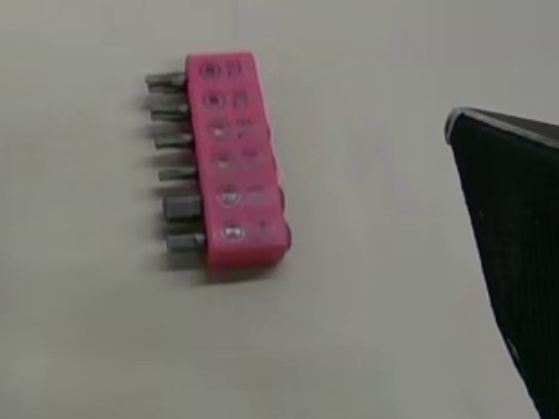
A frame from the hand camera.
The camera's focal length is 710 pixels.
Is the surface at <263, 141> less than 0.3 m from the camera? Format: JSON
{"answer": true}
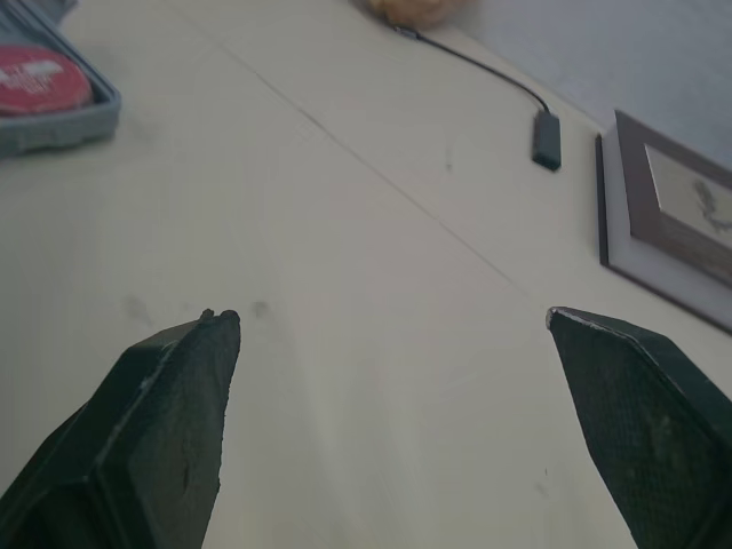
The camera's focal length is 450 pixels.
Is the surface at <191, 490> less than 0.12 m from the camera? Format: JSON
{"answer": true}
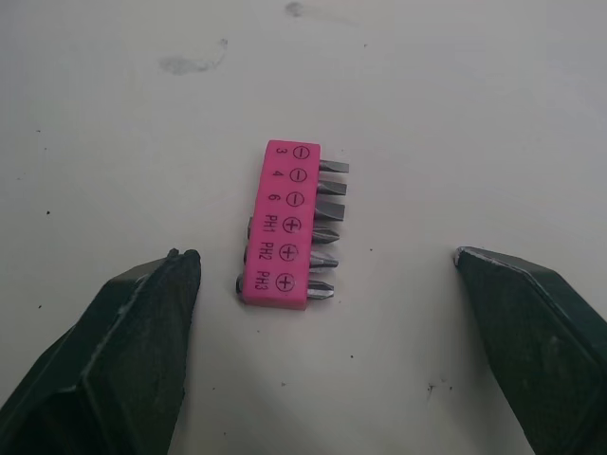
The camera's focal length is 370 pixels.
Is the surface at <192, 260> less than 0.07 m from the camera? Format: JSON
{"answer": false}
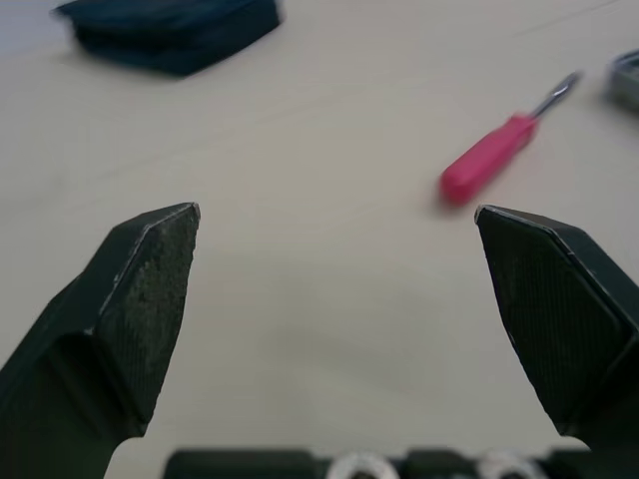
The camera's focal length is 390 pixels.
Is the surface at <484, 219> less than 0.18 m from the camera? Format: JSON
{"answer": true}
